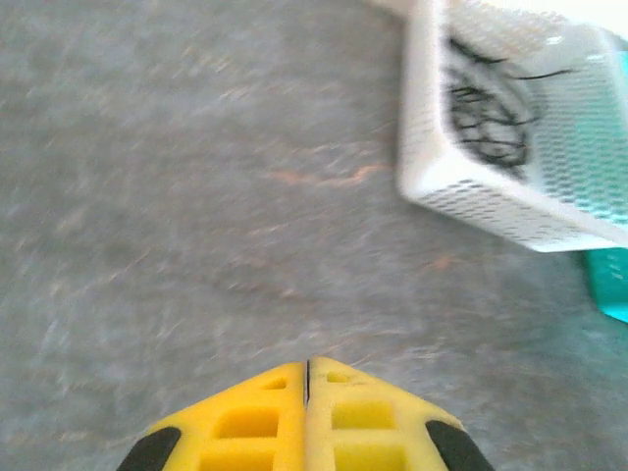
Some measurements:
which nearer the surface at (115, 26) vs the surface at (589, 359) - the surface at (115, 26)
which nearer the surface at (29, 185) vs the surface at (334, 210) - the surface at (29, 185)
which nearer the surface at (99, 174) vs the surface at (385, 71) - the surface at (99, 174)
Distance (the surface at (589, 359), the surface at (115, 26)) - 21.6 inches
